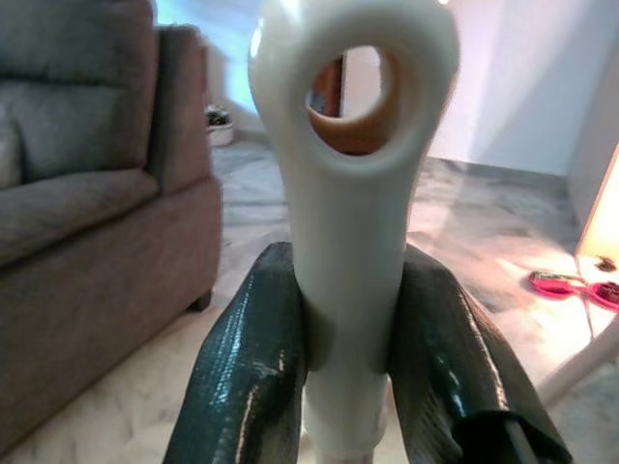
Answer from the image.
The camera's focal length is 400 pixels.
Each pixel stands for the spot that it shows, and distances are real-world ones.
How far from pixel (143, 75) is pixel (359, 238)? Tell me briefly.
They're about 93.3 cm apart.

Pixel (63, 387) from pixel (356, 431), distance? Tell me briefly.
Roughly 98.5 cm in a straight line.

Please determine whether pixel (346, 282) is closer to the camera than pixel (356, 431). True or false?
True

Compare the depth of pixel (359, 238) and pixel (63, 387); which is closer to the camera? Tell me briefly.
Pixel (359, 238) sits closer.

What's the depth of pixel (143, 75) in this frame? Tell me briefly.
It's roughly 84.9 cm from the lens.

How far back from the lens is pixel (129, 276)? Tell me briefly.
Somewhere near 91.5 cm.

